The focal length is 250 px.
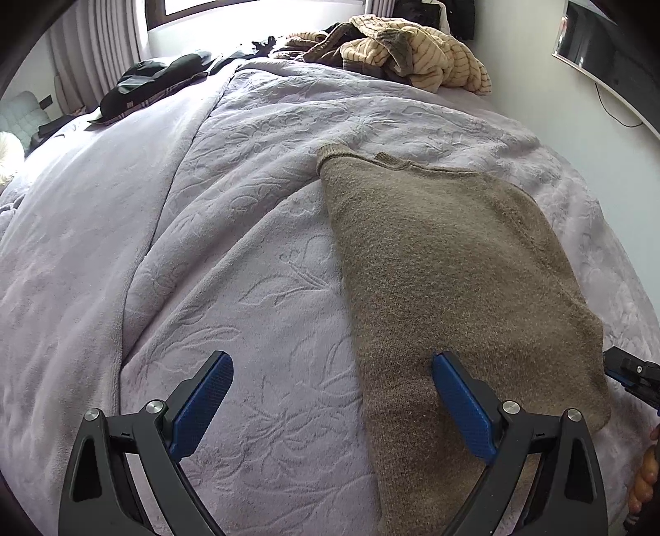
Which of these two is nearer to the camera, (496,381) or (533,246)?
(496,381)

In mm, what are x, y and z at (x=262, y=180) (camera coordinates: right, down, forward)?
(-66, -95, 223)

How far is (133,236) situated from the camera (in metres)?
0.196

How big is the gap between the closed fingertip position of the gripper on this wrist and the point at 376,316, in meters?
0.029

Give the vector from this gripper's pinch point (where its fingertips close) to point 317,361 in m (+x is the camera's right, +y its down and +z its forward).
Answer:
(-0.008, 0.013, 0.015)

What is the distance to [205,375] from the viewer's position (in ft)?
0.290

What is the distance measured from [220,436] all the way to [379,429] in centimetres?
8.9

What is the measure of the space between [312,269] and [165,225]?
0.519 feet

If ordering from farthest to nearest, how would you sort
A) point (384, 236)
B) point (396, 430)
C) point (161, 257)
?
1. point (161, 257)
2. point (384, 236)
3. point (396, 430)

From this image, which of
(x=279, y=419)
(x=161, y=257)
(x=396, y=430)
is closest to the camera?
(x=396, y=430)

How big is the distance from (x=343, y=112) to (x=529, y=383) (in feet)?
1.180

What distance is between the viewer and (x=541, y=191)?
0.843ft

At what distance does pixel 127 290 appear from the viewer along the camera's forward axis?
0.536ft

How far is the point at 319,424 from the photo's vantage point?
0.125m

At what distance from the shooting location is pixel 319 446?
11.8 centimetres

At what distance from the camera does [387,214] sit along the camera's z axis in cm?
16.1

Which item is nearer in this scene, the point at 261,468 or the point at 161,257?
the point at 261,468

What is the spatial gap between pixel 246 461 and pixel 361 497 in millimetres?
66

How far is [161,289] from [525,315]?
0.868ft

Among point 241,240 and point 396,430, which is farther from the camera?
point 241,240

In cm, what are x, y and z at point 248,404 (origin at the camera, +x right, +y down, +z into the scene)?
(-4.9, 7.3, 13.1)

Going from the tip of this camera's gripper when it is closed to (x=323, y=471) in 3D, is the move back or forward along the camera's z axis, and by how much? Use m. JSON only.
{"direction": "back", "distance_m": 0.021}

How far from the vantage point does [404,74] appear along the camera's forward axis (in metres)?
0.413

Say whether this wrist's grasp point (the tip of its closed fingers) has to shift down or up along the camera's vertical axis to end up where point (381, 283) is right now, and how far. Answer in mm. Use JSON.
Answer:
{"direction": "up", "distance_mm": 33}

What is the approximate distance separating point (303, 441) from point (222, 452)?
0.048 meters

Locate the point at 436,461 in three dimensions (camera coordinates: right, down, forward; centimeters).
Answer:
(5.0, 8.7, 9.1)

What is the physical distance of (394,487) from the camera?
89 millimetres
